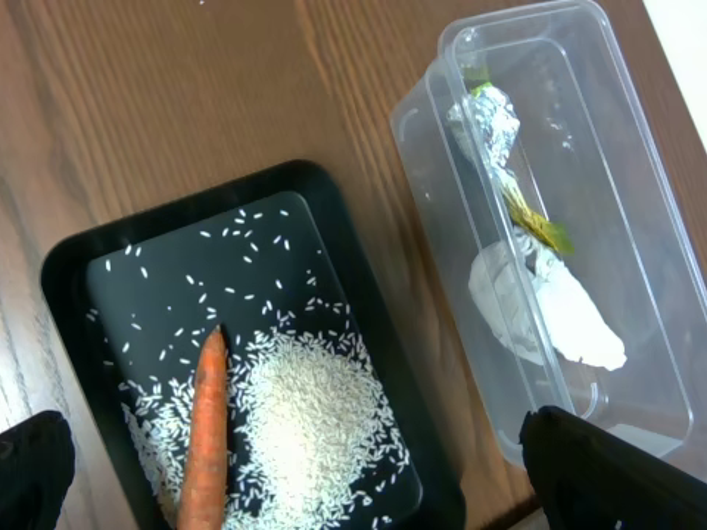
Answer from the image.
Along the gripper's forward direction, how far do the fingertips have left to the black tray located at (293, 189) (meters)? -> 0.255
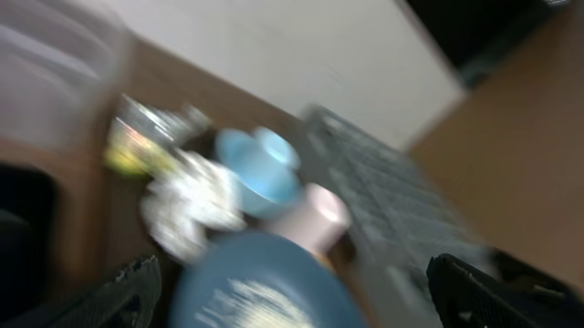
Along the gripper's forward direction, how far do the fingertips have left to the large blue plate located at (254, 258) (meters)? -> 0.155
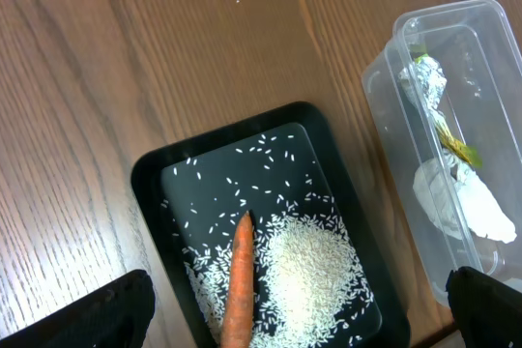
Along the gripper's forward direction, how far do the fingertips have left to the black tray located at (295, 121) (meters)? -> 0.256
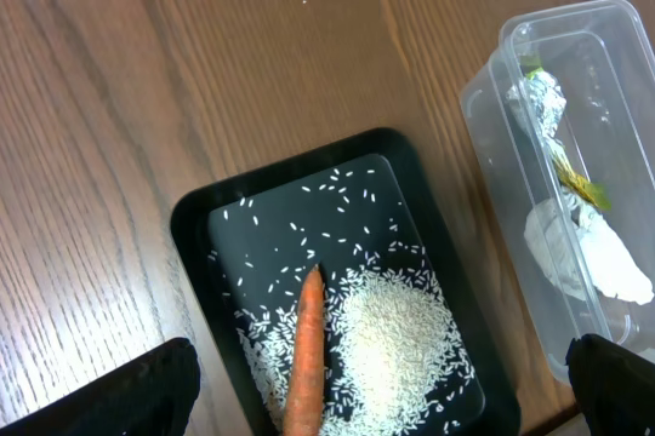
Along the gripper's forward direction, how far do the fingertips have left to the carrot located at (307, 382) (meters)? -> 0.134
